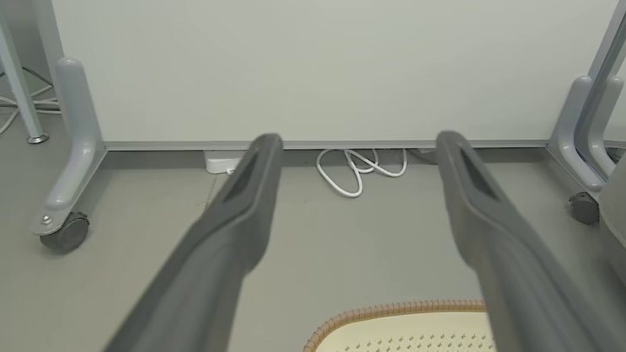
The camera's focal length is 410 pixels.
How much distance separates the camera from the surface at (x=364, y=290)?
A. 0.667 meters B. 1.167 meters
A

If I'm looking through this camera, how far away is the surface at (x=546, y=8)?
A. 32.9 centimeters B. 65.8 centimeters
B

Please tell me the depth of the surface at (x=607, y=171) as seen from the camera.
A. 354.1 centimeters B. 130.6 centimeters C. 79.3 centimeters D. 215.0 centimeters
C

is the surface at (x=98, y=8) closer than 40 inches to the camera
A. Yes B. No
A

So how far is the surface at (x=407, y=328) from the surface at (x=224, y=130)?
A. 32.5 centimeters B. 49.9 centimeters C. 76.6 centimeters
B

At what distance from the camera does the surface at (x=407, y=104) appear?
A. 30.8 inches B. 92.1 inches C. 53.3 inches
A

